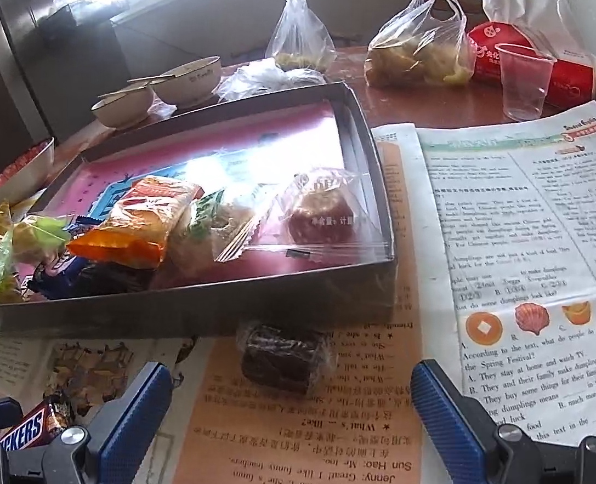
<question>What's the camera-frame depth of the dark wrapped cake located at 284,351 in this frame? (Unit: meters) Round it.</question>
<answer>About 0.12 meters.</answer>
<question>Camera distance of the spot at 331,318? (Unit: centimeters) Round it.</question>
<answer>About 14 centimeters.</answer>
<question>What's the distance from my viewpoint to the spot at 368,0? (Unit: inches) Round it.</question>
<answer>About 40 inches.</answer>
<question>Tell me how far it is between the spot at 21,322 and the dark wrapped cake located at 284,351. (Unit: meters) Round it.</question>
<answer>About 0.18 meters.</answer>
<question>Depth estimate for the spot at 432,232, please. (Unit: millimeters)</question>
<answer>About 179 millimeters.</answer>
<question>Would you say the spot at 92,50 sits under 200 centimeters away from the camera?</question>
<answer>Yes.</answer>
